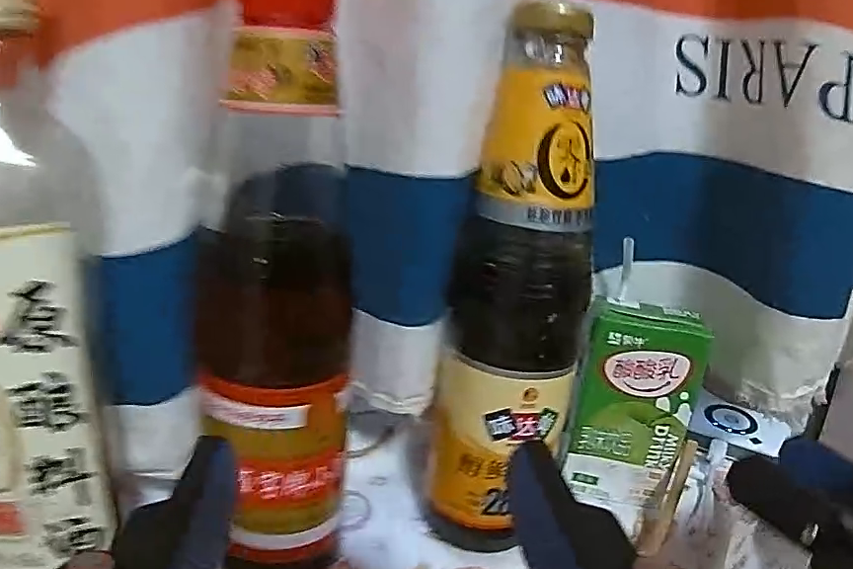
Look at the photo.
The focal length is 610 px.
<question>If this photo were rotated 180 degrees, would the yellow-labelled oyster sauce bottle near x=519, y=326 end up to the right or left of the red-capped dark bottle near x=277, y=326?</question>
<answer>Left</answer>
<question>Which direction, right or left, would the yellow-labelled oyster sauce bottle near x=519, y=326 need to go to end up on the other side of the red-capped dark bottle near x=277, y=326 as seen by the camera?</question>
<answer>Left</answer>
